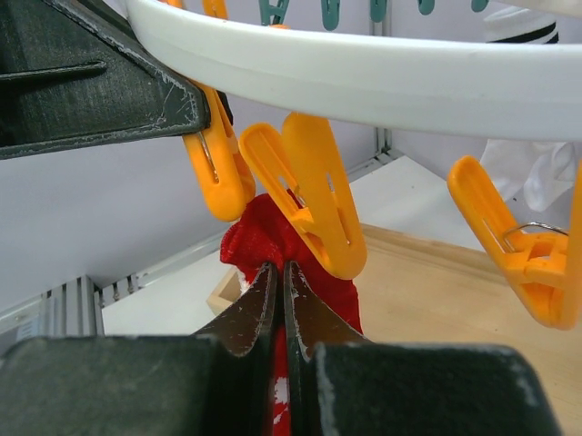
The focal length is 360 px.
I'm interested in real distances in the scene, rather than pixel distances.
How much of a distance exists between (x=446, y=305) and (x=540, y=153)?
9.52 inches

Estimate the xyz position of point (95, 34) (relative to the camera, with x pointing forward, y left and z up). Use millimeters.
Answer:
(105, 58, 56)

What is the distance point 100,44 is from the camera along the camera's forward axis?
4.20 inches

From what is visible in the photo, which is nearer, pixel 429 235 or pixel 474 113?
pixel 474 113

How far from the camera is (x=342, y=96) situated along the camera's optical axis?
0.072 m

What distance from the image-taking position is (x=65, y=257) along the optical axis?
2.230 feet

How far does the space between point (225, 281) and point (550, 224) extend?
52.0cm

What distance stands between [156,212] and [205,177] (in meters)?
0.637

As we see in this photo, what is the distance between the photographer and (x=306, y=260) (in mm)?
151

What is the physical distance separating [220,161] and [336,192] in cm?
4.1

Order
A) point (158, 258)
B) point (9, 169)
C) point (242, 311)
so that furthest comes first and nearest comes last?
1. point (158, 258)
2. point (9, 169)
3. point (242, 311)

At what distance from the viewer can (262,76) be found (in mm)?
77

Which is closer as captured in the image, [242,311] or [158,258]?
[242,311]

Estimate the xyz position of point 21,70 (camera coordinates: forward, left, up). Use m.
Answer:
(0.111, 0.085, 0.047)

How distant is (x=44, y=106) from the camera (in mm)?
113

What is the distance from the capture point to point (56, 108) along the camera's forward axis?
0.369 ft

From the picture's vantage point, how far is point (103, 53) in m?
0.107

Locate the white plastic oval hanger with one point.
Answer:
[364, 73]
